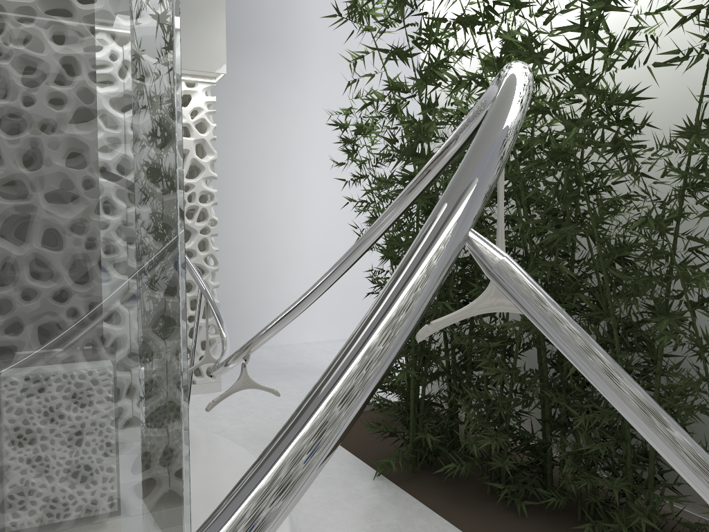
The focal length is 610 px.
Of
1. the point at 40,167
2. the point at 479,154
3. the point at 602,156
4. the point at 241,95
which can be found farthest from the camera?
the point at 241,95

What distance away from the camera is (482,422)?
11.9 ft

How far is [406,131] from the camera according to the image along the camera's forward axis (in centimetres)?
451

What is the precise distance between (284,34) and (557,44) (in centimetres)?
642

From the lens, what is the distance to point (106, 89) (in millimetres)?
1395

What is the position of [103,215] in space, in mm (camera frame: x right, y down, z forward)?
(-573, -115, 1403)

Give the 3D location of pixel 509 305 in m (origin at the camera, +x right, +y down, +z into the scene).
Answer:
(0.38, 0.10, 1.51)

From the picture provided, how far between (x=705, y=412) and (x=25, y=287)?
2950 mm

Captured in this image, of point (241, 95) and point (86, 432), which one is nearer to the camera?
point (86, 432)

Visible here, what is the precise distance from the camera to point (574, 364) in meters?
0.74

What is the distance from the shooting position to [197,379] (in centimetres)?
619

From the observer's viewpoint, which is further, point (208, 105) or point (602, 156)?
point (208, 105)

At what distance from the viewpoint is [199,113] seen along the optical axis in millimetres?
6118

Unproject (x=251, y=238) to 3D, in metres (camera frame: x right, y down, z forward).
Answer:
(-1.46, -0.39, 8.71)

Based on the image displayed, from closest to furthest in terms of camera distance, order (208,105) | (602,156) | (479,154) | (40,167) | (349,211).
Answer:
(479,154) < (40,167) < (602,156) < (208,105) < (349,211)

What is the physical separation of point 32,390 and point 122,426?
21 centimetres

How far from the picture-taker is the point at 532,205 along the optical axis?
374cm

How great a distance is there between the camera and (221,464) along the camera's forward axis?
152 inches

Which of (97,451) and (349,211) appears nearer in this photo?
(97,451)

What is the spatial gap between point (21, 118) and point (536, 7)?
404 centimetres

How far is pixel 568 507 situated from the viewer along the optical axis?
367 cm

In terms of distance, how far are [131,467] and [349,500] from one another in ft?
8.06

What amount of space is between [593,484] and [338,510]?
55.3 inches
